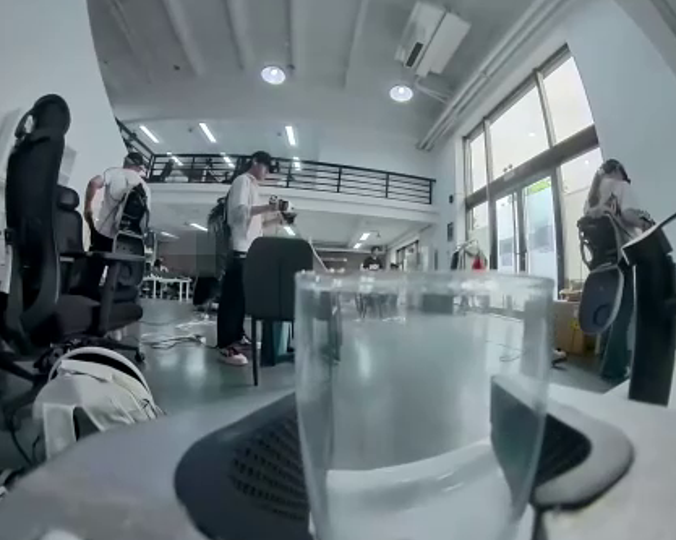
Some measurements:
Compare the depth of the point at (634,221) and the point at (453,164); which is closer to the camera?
the point at (634,221)

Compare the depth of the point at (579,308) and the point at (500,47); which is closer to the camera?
the point at (579,308)

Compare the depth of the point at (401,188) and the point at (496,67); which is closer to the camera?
the point at (496,67)

